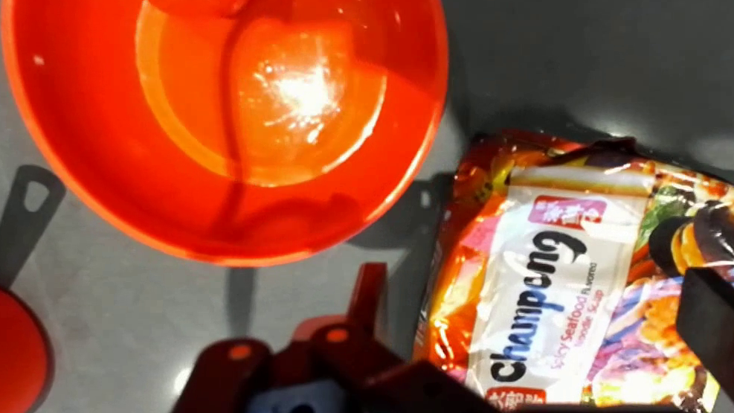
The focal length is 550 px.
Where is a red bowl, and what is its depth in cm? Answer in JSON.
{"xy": [190, 121], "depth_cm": 22.7}
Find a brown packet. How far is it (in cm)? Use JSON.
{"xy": [569, 280], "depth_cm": 21.3}
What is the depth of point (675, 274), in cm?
21.0
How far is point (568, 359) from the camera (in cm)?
23.2
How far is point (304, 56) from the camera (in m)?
0.221
